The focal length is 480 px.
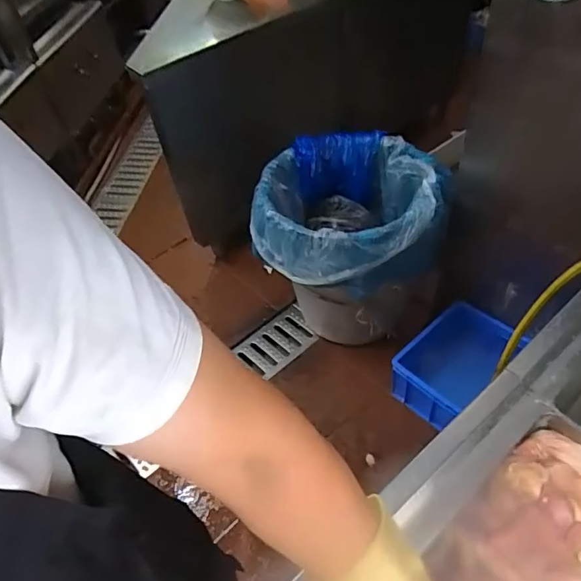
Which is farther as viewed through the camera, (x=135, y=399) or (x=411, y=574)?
(x=411, y=574)

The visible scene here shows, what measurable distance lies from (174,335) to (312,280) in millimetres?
1126

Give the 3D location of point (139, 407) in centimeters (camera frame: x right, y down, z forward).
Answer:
(-7.6, 6.1, 25.1)

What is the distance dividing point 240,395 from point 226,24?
170.9cm

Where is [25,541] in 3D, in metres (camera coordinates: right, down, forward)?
(-0.143, 0.137, 0.262)

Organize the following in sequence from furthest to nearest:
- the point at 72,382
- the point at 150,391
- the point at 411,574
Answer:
the point at 411,574, the point at 150,391, the point at 72,382

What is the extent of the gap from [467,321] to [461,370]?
216 mm

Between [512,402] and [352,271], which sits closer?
[512,402]

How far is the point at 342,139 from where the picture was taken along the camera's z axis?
160.1 cm

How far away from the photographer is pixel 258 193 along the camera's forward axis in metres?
1.431

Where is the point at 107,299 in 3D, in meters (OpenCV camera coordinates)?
(-0.082, 0.006, 0.231)

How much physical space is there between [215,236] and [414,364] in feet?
2.886

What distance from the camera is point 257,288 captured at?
6.059 ft

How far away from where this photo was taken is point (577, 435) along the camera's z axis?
59.7cm

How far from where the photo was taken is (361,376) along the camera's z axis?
164.1cm

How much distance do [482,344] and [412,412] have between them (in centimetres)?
31.6

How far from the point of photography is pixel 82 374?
0.749 feet

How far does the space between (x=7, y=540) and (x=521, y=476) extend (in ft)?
1.860

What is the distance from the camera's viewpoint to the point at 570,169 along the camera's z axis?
1141 mm

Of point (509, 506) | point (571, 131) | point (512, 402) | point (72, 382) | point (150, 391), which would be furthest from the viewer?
point (571, 131)

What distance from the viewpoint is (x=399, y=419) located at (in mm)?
1526

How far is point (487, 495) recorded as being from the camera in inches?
21.77

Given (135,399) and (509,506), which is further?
(509,506)
